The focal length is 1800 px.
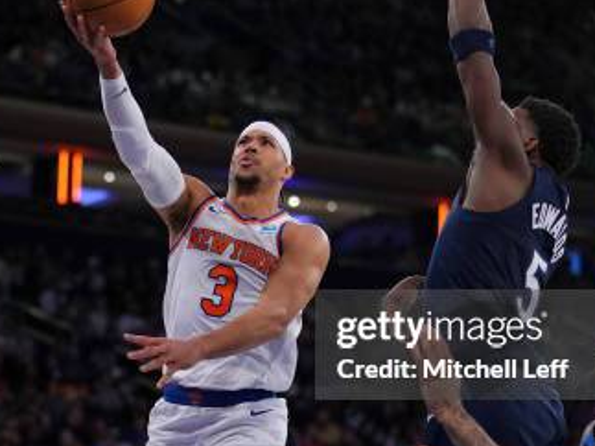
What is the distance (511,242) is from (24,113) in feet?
67.4

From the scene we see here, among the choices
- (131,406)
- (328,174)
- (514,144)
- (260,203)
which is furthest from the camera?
(328,174)

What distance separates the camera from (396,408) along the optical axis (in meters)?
26.8

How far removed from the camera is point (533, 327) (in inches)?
293

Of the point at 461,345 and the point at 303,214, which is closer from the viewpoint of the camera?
the point at 461,345

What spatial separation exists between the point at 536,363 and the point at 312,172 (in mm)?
21545

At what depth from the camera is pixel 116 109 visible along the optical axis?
7.46 metres

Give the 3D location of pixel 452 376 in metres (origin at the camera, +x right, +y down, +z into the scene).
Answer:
(0.51, 0.51, 5.95)

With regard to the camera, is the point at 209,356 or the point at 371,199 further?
the point at 371,199

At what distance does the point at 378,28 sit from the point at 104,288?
8.04 m

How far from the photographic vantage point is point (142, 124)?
758 centimetres

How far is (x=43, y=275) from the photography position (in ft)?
88.4

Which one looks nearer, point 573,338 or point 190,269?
point 190,269

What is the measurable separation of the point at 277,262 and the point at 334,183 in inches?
834

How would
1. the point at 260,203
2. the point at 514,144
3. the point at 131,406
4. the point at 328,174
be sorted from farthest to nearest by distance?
1. the point at 328,174
2. the point at 131,406
3. the point at 260,203
4. the point at 514,144

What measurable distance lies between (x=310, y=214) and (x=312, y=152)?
142 inches

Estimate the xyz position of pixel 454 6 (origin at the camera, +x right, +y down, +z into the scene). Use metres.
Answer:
(0.57, -0.79, 6.59)

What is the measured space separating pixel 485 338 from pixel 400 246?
968 inches

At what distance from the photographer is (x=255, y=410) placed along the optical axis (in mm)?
7498

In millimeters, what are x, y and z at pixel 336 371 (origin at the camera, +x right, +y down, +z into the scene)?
(535, 2057, 24994)

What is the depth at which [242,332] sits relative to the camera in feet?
23.3

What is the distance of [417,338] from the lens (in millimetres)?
6171

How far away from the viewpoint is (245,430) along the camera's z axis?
24.4 ft
